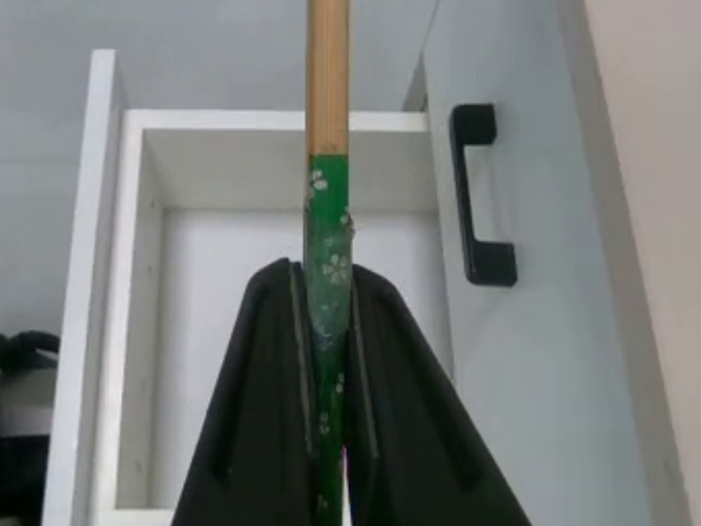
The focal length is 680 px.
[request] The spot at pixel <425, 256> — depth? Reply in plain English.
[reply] The depth of the spot at pixel <425, 256> is 674 mm.
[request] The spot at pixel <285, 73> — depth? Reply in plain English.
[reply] The depth of the spot at pixel <285, 73> is 1169 mm.
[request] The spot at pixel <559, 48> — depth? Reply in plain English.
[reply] The depth of the spot at pixel <559, 48> is 305 mm.
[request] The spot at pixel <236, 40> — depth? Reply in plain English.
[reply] The depth of the spot at pixel <236, 40> is 1192 mm.
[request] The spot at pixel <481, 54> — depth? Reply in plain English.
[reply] The depth of the spot at pixel <481, 54> is 412 mm.
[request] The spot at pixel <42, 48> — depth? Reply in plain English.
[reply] The depth of the spot at pixel <42, 48> is 1176 mm.
